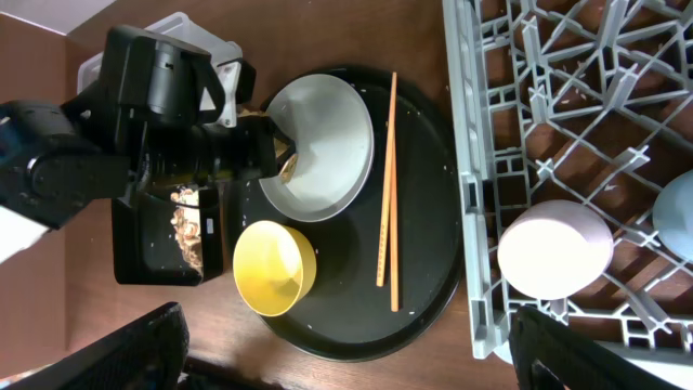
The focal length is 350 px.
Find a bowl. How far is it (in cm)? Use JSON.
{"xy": [273, 252], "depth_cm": 49.0}
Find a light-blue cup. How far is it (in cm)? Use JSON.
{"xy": [672, 211], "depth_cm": 23.4}
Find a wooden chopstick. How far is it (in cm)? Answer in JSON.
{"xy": [393, 93], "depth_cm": 38.6}
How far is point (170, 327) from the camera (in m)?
0.087
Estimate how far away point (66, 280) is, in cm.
86.0
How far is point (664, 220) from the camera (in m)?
0.243
